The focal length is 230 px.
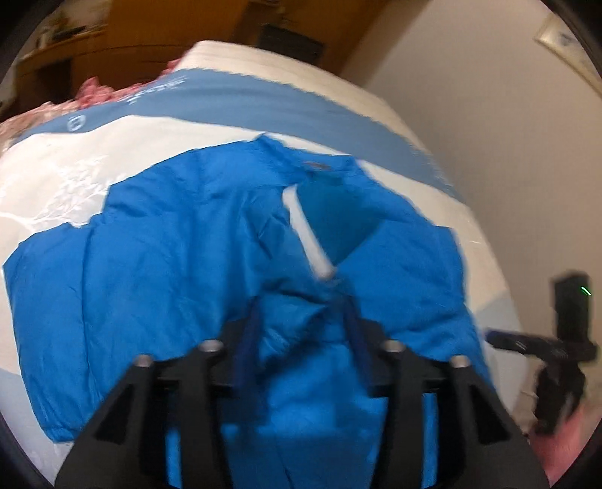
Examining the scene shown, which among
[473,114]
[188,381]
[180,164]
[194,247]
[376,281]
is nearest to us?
[188,381]

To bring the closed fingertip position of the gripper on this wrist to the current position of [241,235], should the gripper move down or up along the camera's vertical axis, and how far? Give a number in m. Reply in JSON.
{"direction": "up", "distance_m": 0.045}

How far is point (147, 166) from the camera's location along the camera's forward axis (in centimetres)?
20.8

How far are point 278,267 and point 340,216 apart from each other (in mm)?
115

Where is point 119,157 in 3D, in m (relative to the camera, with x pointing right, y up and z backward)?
(-0.216, 0.107, -0.197)

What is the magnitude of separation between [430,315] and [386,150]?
477 millimetres

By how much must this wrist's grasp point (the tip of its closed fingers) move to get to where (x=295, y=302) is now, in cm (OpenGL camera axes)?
(-0.4, -0.8, -4.4)

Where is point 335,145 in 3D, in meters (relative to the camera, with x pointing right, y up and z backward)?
(0.068, 0.200, -0.418)

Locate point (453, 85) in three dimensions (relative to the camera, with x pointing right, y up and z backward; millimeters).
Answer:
(1091, 1154, -1066)

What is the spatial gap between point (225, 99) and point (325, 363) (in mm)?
436

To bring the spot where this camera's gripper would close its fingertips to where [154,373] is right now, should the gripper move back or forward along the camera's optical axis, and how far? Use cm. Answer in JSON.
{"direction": "back", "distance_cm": 7.1}

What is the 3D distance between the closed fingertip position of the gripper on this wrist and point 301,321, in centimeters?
3.7

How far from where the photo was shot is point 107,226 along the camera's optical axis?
0.131 m

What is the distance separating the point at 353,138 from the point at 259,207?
383mm

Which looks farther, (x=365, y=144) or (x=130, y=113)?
(x=365, y=144)

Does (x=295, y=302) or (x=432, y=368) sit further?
(x=295, y=302)

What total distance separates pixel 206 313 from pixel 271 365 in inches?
2.23

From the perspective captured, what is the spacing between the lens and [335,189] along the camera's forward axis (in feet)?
0.946

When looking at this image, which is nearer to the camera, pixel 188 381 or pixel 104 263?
pixel 188 381

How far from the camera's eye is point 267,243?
0.645 ft

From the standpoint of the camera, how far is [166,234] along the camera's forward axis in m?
0.155

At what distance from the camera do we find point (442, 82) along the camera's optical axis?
114.6cm

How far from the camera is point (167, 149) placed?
0.759 ft

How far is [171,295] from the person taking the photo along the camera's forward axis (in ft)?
0.443

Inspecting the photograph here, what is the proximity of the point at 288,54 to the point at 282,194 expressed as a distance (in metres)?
1.478

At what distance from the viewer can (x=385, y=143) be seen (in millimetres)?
582

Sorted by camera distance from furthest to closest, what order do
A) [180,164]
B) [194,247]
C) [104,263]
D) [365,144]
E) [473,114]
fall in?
[473,114] → [365,144] → [180,164] → [194,247] → [104,263]
